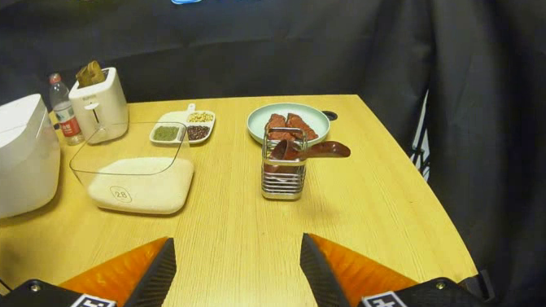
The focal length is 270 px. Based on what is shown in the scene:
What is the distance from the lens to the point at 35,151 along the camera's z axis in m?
0.324

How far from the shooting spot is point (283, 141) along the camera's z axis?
436 mm

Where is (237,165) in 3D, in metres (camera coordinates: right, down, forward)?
(-0.071, 0.028, 0.521)

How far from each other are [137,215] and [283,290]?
27.6cm

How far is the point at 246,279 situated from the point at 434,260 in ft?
0.930

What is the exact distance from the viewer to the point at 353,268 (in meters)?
0.111

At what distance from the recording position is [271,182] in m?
0.420

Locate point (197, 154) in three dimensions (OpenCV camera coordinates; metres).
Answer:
(-0.164, 0.003, 0.551)

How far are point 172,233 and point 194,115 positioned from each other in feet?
1.333

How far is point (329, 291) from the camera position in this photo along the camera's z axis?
0.322ft

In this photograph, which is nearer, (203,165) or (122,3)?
(203,165)

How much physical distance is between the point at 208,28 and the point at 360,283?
2.772 ft

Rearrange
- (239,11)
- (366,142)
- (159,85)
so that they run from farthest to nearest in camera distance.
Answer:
(159,85) > (239,11) > (366,142)

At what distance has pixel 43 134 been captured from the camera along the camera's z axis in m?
0.369

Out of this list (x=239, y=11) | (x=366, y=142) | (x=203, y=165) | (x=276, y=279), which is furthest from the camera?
(x=239, y=11)

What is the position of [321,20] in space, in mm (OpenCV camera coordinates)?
(173, -484, 743)

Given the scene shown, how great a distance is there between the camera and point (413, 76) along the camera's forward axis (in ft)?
2.568

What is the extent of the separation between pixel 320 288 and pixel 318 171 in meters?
0.403

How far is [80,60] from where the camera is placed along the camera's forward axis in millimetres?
672

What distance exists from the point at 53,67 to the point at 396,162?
112.8 cm

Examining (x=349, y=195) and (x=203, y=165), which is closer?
(x=349, y=195)

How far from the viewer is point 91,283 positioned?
0.078 meters

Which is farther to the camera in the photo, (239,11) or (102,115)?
(239,11)
